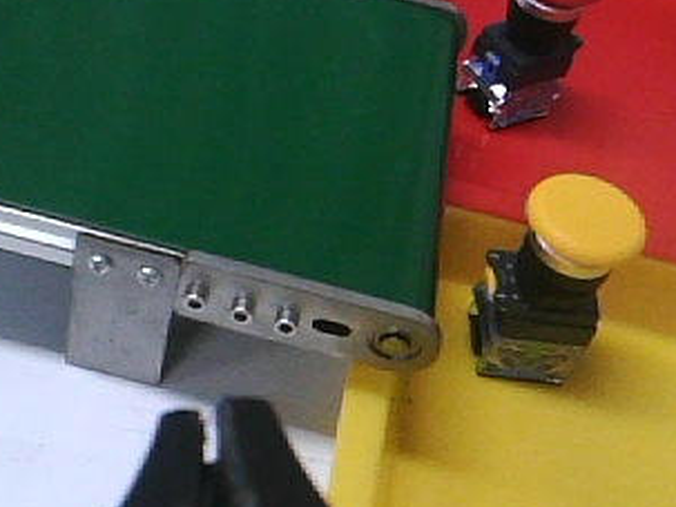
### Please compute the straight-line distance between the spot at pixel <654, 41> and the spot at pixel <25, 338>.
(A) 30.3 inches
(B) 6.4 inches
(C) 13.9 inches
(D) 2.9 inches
C

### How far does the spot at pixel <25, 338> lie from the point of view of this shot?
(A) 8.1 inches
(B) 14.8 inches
B

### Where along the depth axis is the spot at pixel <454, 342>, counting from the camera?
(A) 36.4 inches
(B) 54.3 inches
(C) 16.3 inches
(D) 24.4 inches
C

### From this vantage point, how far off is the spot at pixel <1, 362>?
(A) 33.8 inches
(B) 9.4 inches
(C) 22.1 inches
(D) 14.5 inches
D

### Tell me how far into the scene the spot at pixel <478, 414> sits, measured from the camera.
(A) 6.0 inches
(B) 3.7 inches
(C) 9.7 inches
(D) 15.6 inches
D

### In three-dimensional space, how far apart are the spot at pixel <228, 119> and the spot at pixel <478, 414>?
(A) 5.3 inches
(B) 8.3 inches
A

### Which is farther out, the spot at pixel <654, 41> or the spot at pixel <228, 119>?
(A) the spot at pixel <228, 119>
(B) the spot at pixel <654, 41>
B

